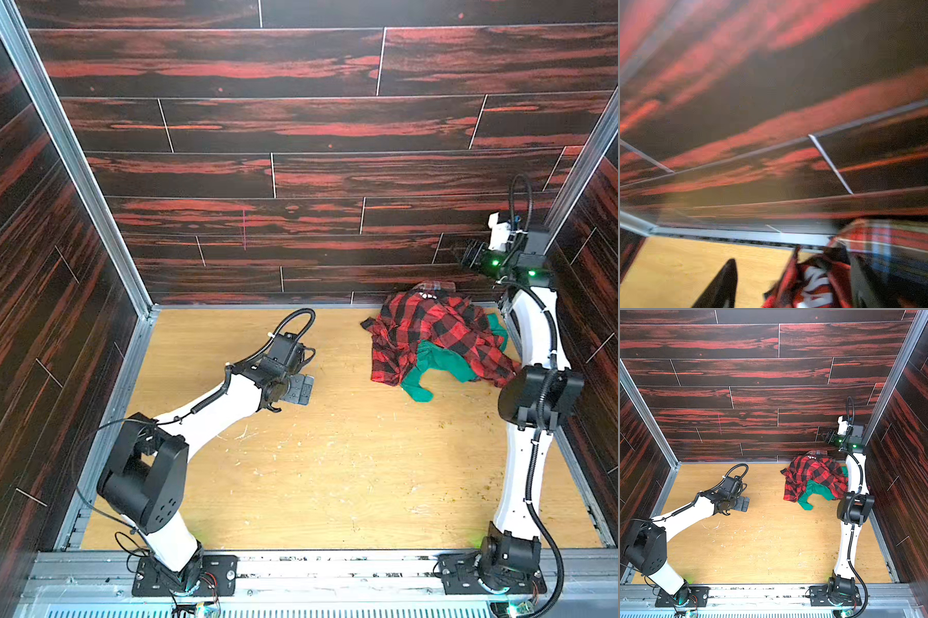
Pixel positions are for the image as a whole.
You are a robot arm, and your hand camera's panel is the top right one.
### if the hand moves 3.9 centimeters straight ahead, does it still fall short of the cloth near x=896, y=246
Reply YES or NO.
YES

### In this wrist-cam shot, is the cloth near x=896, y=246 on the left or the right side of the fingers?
Right!

